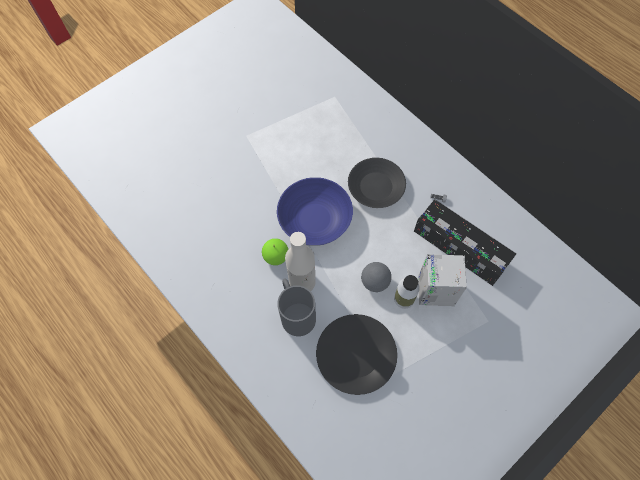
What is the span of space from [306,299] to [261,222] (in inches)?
9.44

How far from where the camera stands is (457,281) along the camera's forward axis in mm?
1148

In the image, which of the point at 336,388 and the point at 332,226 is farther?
the point at 332,226

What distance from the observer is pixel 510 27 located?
1.217 metres

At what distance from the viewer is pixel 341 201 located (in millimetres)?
1343

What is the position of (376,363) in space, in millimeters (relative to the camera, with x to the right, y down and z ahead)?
(119, 261, 1202)

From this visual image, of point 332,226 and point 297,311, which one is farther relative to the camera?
point 332,226

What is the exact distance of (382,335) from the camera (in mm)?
1219

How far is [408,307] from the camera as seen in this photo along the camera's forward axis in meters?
1.251

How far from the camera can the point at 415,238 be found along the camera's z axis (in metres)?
1.326

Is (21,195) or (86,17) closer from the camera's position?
(21,195)

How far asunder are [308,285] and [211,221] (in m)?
0.296

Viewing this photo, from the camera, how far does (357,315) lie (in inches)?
48.62

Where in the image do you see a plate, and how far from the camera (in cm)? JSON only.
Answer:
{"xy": [356, 354], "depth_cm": 121.1}

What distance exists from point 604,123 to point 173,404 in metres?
1.498

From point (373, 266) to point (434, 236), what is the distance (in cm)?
16.5

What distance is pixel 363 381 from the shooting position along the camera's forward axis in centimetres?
118.2

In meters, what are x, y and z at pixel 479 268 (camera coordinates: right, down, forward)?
(0.351, 0.063, 1.254)
